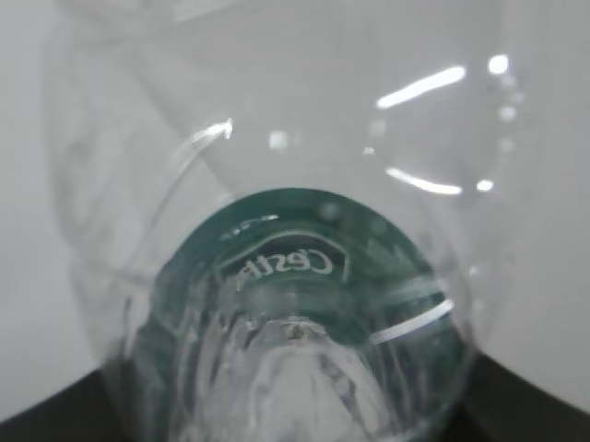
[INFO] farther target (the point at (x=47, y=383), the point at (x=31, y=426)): The point at (x=47, y=383).
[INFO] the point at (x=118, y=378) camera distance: 8 cm.
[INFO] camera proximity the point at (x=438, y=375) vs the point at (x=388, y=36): The point at (x=438, y=375).
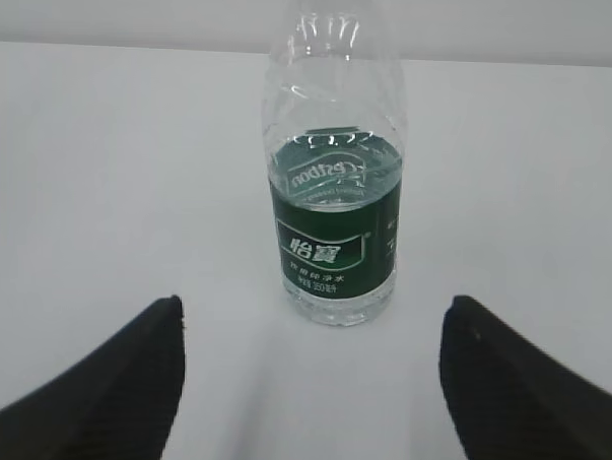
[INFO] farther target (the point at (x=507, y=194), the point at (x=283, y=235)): The point at (x=507, y=194).
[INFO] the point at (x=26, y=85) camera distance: 46 cm.
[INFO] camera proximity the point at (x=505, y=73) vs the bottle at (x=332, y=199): The bottle at (x=332, y=199).
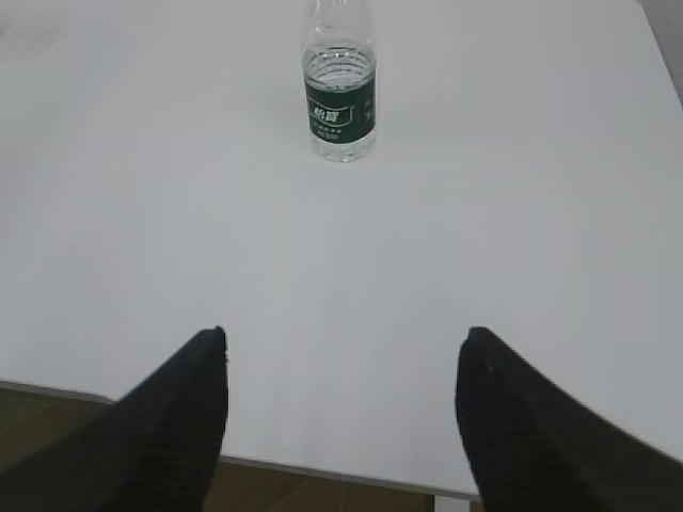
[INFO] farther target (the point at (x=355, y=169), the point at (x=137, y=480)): The point at (x=355, y=169).
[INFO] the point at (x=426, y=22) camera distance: 60 cm.
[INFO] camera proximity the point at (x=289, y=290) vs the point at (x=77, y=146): The point at (x=289, y=290).
